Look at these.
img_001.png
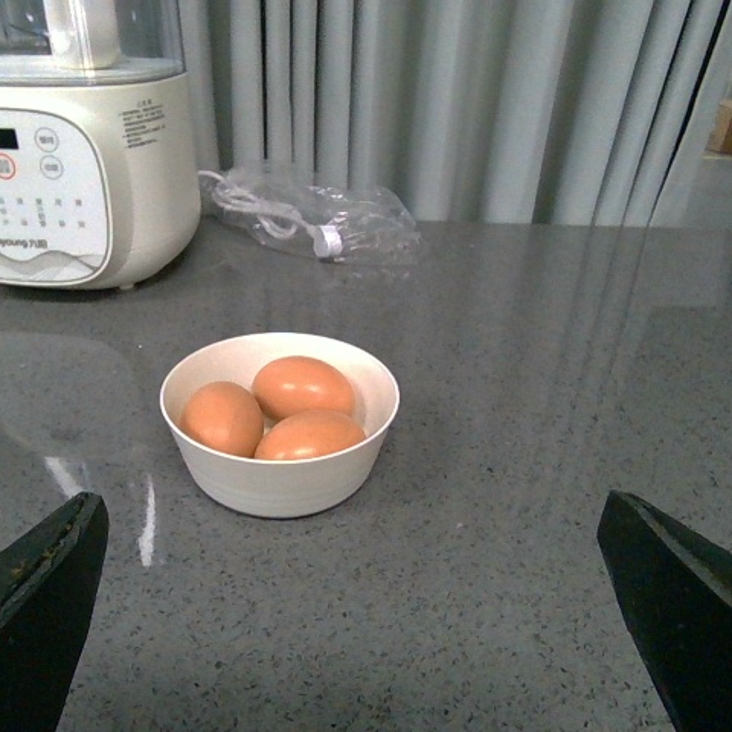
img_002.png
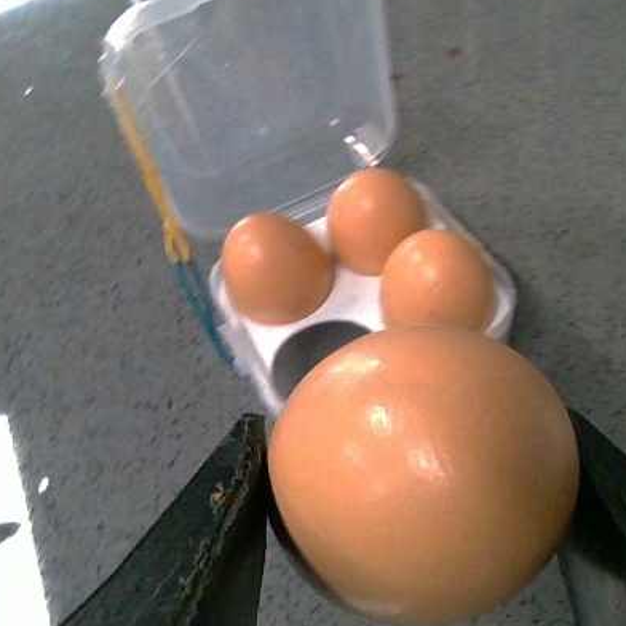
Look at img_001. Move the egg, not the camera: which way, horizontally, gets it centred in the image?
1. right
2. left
1.
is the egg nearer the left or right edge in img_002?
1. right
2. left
1.
